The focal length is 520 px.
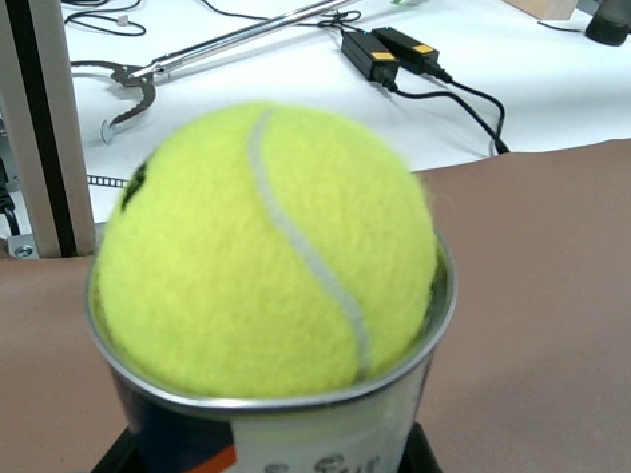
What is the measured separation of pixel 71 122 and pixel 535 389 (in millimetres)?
344

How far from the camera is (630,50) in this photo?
3.399 ft

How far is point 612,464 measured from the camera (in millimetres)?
314

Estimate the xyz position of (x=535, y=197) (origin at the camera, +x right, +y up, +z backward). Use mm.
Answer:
(226, 40, -538)

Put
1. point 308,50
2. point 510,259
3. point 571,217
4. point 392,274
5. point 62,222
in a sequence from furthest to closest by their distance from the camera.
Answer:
point 308,50
point 571,217
point 510,259
point 62,222
point 392,274

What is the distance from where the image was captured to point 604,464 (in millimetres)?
313

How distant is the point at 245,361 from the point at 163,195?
0.03 m

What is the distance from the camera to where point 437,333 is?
103mm

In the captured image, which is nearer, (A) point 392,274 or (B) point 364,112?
(A) point 392,274

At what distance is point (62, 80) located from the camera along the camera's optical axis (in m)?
0.29

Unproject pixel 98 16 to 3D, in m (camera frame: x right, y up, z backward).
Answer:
(-0.311, 0.314, -0.751)

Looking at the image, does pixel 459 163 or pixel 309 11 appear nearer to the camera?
pixel 459 163

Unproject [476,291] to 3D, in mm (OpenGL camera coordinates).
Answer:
(129, -45, -416)

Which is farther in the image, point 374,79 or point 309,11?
point 309,11

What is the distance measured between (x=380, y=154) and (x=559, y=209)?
487mm

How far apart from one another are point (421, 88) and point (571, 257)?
1.148 feet

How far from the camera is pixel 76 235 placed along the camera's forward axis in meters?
0.35

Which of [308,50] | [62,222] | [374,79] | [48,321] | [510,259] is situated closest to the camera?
[48,321]

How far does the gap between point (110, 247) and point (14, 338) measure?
0.27m

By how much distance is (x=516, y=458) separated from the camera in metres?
0.31

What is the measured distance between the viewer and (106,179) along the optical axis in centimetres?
46.0

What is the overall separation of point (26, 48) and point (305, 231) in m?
0.26

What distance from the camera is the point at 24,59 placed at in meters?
0.28
